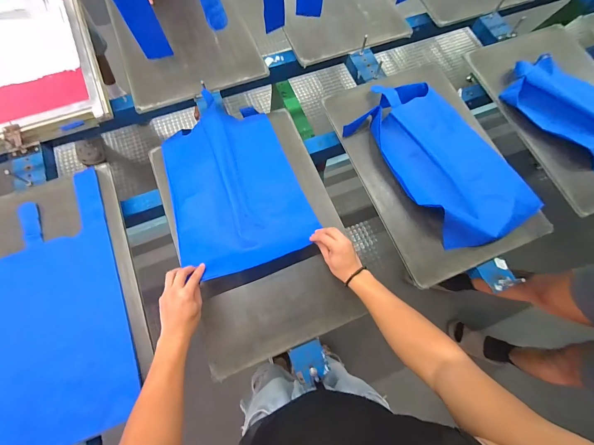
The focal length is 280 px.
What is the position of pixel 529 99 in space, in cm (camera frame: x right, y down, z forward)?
(69.0, -36.6, 81.8)

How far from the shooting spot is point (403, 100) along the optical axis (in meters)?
0.779

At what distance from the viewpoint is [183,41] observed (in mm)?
880

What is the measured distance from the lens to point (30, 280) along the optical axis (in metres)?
0.637

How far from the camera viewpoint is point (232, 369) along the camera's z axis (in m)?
0.588

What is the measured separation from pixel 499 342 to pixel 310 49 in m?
1.463

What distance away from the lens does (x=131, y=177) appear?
1738mm

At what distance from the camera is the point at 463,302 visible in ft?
4.379

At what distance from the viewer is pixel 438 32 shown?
1045 millimetres

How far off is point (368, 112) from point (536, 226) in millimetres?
523

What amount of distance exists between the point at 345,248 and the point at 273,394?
38.3cm

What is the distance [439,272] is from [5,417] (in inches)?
38.45

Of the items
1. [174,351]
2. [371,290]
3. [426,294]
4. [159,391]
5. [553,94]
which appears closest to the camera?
[159,391]

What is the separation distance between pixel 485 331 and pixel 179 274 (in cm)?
142.3

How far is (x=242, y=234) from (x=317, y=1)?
21.86 inches

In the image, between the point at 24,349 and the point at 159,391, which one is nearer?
the point at 159,391

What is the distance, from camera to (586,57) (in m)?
0.929

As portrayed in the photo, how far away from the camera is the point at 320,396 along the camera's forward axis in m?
0.580

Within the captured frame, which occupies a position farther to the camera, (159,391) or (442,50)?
(442,50)

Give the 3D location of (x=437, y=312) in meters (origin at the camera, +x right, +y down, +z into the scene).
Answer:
(0.743, 0.474, 1.456)

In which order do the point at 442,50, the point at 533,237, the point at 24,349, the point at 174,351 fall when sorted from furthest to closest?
the point at 442,50 → the point at 533,237 → the point at 24,349 → the point at 174,351

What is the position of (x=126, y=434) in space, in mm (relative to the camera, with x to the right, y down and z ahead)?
(-234, 291, 378)
